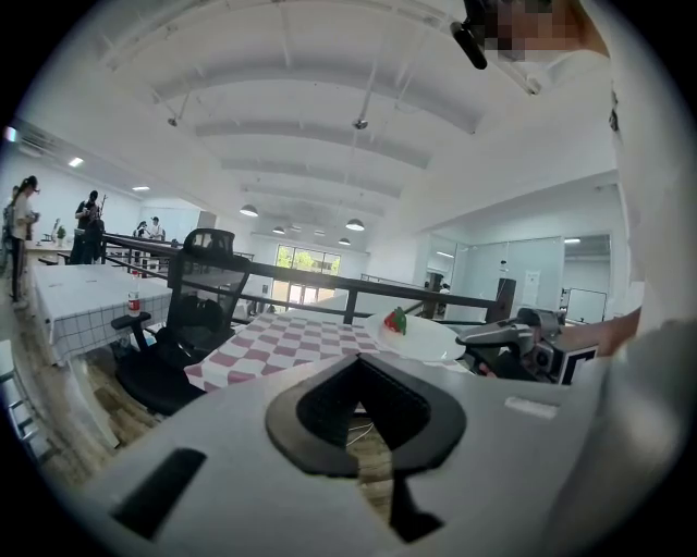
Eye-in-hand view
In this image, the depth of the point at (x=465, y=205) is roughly 229.9 centimetres.
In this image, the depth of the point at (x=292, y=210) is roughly 577.6 centimetres.
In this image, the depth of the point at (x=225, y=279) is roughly 86.2 centimetres.
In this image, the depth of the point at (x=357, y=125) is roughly 172.9 centimetres.
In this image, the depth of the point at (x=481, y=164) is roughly 187.6 centimetres.
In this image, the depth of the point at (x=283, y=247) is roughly 631.1 centimetres.
